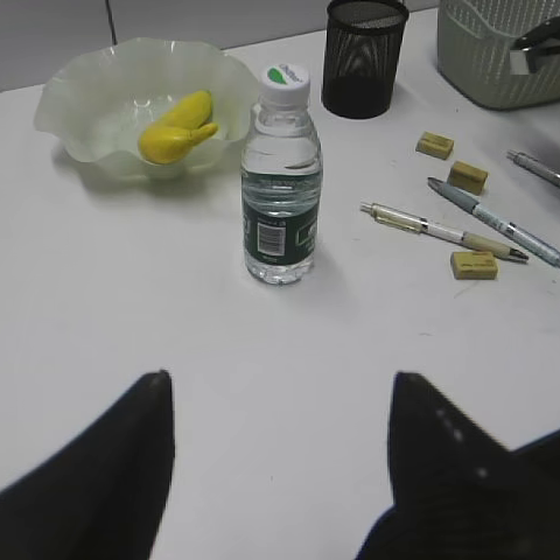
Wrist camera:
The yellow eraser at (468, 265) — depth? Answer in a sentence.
The yellow eraser at (468, 265) appears at a camera distance of 46.7 cm.
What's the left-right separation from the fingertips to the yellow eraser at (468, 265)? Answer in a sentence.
Relative to the jaws, the side-to-side position of the yellow eraser at (468, 265) is 15.8 cm to the right.
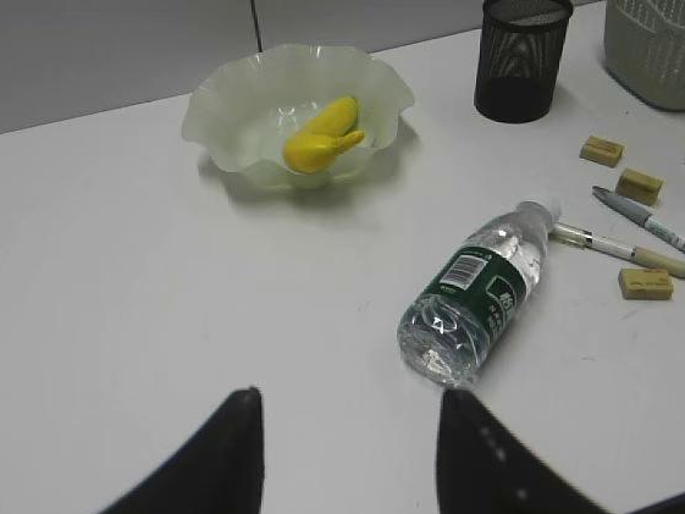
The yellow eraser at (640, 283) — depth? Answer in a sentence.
The yellow eraser at (640, 283) appears at a camera distance of 44.3 cm.
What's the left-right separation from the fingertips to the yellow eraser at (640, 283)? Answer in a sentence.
Relative to the jaws, the side-to-side position of the yellow eraser at (640, 283) is 21.9 cm to the right.
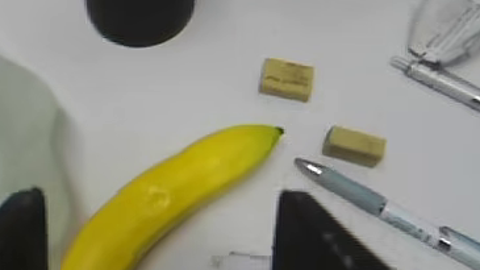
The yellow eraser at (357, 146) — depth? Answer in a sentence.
The yellow eraser at (357, 146) appears at a camera distance of 38.4 cm.
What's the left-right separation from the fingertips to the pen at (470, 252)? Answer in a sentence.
Relative to the jaws, the side-to-side position of the pen at (470, 252) is 17.9 cm to the right.
